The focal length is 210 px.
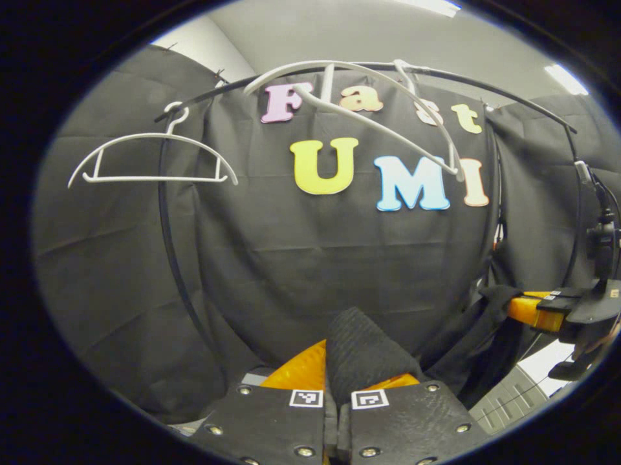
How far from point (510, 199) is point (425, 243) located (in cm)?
57.6

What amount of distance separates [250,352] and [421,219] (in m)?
1.16

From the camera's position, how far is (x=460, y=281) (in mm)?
728

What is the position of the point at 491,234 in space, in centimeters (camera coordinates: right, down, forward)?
(84.4, 0.7, 69.5)

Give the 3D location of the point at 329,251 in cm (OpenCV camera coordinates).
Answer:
(7.5, 8.7, 81.9)

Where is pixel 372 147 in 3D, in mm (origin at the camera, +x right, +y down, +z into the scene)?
(268, -436, 825)

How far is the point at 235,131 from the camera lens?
96.6 cm

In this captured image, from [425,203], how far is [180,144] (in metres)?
1.23

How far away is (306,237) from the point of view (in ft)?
2.75

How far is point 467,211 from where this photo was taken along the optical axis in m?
0.72

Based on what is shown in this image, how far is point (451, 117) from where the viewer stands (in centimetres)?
76.0

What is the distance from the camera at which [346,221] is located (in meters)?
0.82

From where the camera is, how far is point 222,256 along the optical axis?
0.89m

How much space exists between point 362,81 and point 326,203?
0.90 metres

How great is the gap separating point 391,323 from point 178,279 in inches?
32.13

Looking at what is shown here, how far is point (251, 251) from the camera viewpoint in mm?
870

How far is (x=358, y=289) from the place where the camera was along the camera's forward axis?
2.596ft

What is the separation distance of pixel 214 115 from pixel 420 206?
1.26m
